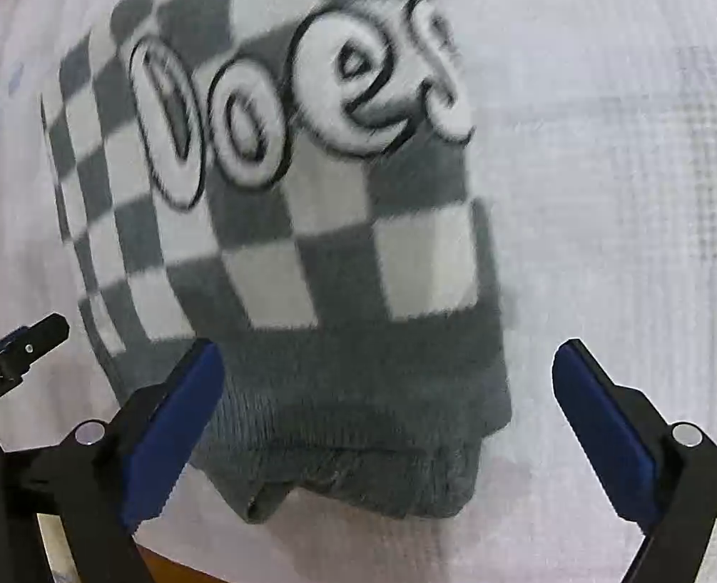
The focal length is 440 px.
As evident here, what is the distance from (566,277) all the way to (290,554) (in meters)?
0.278

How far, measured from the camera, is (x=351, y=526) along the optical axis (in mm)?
273

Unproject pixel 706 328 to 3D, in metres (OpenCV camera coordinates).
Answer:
(0.174, 0.026, 0.172)

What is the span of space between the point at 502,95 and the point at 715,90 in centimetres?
12.6

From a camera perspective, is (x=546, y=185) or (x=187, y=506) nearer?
(x=546, y=185)

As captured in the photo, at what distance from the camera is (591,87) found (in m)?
0.187

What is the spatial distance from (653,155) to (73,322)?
0.512 meters

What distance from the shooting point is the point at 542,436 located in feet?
0.715

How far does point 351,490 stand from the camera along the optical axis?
0.231 metres

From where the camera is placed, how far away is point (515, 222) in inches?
8.30

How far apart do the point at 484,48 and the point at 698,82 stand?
125 millimetres

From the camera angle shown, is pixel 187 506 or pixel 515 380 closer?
pixel 515 380

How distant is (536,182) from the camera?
204mm

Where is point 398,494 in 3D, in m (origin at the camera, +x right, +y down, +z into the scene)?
(0.020, 0.111, 0.220)

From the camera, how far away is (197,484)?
1.073 feet

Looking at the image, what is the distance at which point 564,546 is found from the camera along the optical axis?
21.6cm

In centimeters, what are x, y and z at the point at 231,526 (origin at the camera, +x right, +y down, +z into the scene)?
(-10.5, 19.6, 31.7)

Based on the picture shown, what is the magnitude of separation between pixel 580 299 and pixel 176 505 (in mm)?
369

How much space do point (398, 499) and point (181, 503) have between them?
23.1 cm

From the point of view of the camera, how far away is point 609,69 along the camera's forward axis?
0.183 m

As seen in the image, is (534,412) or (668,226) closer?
(668,226)
